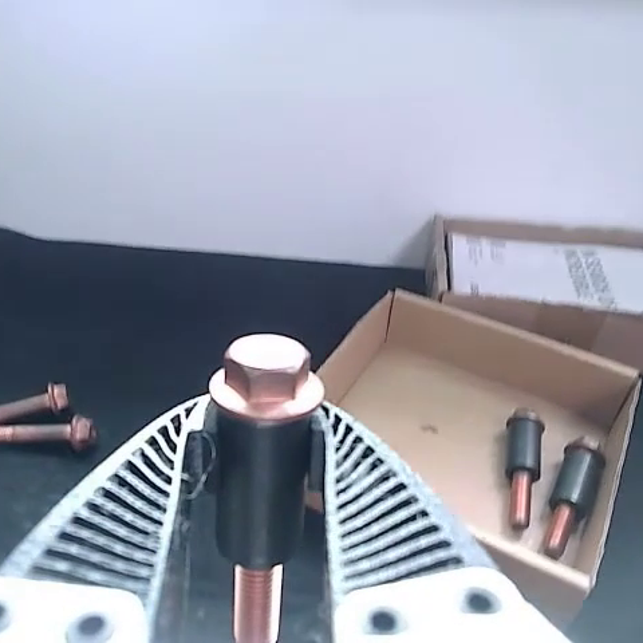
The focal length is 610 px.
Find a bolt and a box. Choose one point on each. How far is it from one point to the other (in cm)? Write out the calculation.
Bolt: pixel (51, 401), depth ≈ 37.1 cm
Box: pixel (430, 374), depth ≈ 40.4 cm
Offset in the image plane ≈ 23.9 cm
Depth offset = 40.4 − 37.1 = 3.3 cm
Straight-line distance = √(offset in the image plane² + depth offset²) = √(23.9² + 3.3²) = 24.1 cm
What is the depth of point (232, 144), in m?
0.455
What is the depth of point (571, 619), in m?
0.265
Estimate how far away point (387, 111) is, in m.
0.431
